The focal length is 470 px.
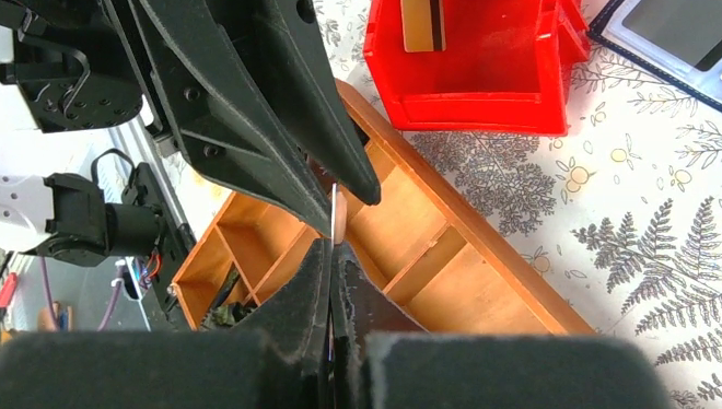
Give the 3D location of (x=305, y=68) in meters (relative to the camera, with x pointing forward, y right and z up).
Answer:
(0.182, -0.022, 0.053)

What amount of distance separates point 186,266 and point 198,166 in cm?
28.3

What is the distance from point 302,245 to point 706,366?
0.27 meters

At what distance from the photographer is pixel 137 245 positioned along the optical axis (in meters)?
0.54

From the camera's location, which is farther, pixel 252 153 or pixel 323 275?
pixel 252 153

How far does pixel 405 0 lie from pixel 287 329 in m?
0.29

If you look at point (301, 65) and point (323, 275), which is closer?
point (323, 275)

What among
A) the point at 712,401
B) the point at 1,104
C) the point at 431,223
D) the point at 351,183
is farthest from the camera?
the point at 431,223

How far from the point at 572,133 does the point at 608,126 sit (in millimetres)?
21

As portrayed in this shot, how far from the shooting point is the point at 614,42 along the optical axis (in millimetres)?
293

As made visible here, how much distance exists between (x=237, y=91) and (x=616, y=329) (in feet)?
0.81

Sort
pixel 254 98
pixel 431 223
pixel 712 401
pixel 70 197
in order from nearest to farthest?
pixel 254 98
pixel 712 401
pixel 431 223
pixel 70 197

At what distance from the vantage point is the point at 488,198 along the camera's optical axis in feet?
1.09

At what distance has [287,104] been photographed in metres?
0.20

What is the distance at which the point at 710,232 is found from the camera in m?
0.26

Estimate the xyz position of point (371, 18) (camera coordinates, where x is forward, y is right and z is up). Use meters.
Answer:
(0.309, 0.007, 0.123)

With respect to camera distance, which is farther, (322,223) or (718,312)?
(718,312)

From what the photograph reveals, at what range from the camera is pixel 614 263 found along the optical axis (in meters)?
0.28

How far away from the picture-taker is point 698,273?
0.851 feet

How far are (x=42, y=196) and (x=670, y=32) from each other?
20.56 inches

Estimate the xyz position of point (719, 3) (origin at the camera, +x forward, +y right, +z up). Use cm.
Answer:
(26.4, 19.6, 11.0)

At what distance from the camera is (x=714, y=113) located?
262 millimetres

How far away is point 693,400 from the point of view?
25.6cm
